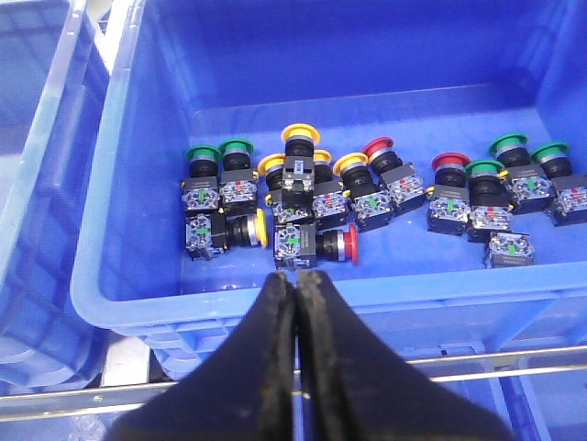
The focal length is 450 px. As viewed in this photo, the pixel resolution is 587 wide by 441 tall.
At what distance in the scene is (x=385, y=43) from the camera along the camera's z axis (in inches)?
18.95

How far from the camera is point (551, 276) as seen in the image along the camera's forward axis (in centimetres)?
24.5

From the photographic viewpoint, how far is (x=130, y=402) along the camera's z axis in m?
0.371

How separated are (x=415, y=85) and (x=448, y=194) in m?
0.169

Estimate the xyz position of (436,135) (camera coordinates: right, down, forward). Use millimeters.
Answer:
(158, -72, 504)

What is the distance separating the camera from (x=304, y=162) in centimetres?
41.6

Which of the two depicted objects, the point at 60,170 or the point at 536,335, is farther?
the point at 536,335

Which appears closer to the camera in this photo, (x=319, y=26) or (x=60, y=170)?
(x=60, y=170)

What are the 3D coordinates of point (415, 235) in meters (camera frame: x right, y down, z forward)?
(0.118, 0.034, 0.438)

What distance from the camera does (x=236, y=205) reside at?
1.438 feet

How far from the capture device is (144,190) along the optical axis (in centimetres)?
35.1

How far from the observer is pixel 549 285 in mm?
243

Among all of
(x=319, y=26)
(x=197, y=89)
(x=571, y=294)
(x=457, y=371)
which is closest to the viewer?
(x=571, y=294)

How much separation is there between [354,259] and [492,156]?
20.0 cm

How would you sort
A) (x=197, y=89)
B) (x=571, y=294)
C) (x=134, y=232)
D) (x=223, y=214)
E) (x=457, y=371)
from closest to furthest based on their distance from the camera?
(x=571, y=294)
(x=134, y=232)
(x=457, y=371)
(x=223, y=214)
(x=197, y=89)

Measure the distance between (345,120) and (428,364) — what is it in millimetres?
281

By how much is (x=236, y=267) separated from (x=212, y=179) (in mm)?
91

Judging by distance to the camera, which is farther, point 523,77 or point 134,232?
point 523,77

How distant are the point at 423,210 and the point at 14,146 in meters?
0.461

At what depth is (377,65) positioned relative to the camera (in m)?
0.506

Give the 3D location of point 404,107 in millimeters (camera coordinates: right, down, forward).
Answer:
(129, -109, 530)

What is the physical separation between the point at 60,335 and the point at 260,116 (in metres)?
0.310

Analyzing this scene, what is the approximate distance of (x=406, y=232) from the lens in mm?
440
